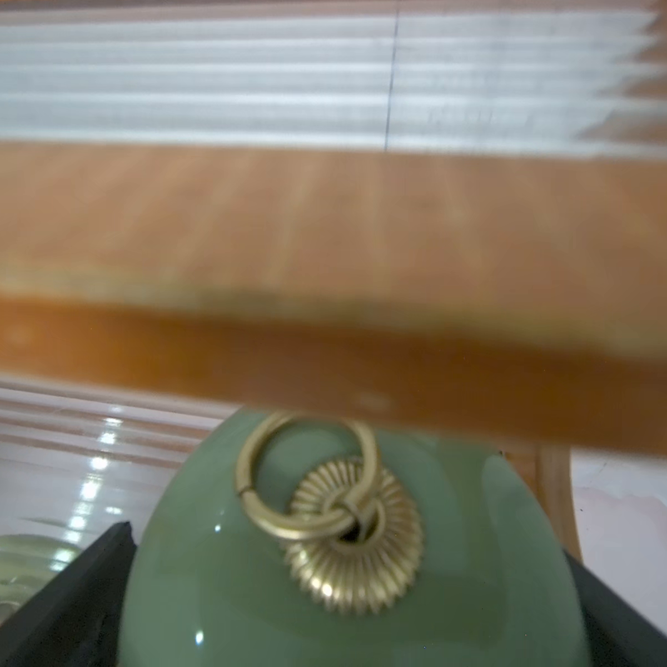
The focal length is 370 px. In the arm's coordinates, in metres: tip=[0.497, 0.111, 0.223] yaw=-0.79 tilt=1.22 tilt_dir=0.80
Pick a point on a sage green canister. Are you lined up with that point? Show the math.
Sage green canister: at (510, 580)
Where the gripper would land if lowered straight down: (328, 638)
Offset right in the picture ≈ 0.032 m
Offset up in the picture ≈ -0.015 m (measured parallel to the ground, though from here the point appears above the landing spot)
Picture right, in the arm's axes = (cos(yaw), sin(yaw)) = (cos(-0.79), sin(-0.79)) = (0.704, -0.710)
Picture up, in the arm's axes = (-sin(yaw), cos(yaw)) = (0.710, 0.704)
Move = offset right · picture right + offset up · picture up = 0.032 · (0.704, -0.710) + (-0.015) · (0.710, 0.704) = (0.012, -0.033) m
Goal = tip + move = (0.497, 0.111) + (0.012, -0.033) = (0.509, 0.078) m
Length of the move = √(0.012² + (-0.033)²) = 0.035 m
Lined up (within 0.02 m)? 0.035 ≥ 0.02, so no
